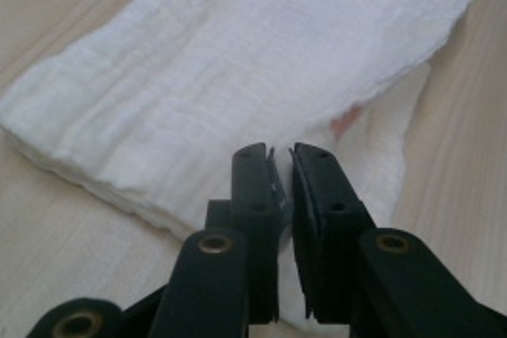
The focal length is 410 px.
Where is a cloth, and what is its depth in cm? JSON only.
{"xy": [304, 12], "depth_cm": 19.6}
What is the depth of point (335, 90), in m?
0.17
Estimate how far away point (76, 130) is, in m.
0.13
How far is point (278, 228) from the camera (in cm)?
8.1
